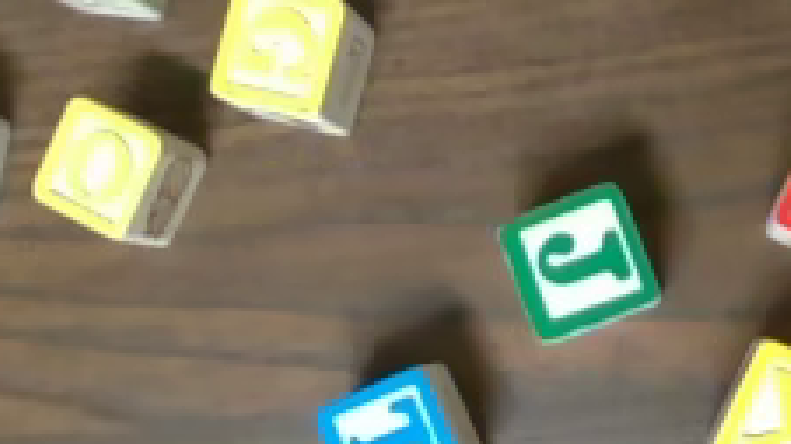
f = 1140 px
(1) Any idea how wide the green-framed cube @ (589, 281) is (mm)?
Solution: roughly 30mm
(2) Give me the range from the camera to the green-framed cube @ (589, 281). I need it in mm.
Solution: roughly 263mm
